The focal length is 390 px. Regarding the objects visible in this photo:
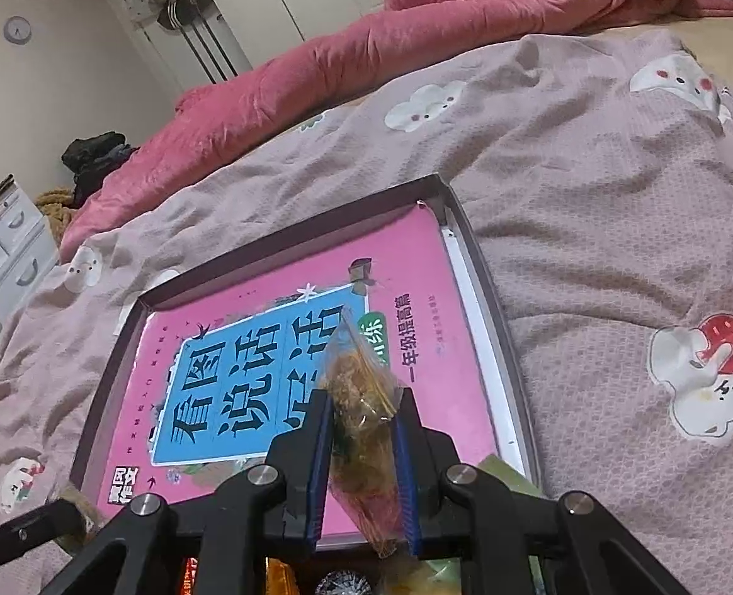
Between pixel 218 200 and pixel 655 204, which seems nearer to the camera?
pixel 655 204

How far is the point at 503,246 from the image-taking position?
22.5 cm

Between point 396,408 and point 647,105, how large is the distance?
0.302 meters

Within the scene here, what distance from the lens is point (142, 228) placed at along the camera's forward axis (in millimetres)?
482

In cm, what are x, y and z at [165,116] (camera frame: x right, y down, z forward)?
(-170.5, -154.9, 271.9)

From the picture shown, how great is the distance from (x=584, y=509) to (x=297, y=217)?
0.317 metres

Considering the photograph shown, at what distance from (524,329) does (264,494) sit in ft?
0.513

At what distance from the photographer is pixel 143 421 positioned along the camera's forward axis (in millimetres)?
257

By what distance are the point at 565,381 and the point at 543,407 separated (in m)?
0.016

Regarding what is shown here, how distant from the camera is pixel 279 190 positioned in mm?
382

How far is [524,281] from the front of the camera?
0.203 meters

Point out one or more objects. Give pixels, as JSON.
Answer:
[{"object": "clear bag", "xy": [359, 396]}]

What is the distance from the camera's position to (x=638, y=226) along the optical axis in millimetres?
188

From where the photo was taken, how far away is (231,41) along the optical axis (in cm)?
250.4

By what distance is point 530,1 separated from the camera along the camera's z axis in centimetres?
49.9

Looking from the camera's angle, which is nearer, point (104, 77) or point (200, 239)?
point (200, 239)

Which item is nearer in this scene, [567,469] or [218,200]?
[567,469]

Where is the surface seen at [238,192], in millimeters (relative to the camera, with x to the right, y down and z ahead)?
(-153, -127, 437)
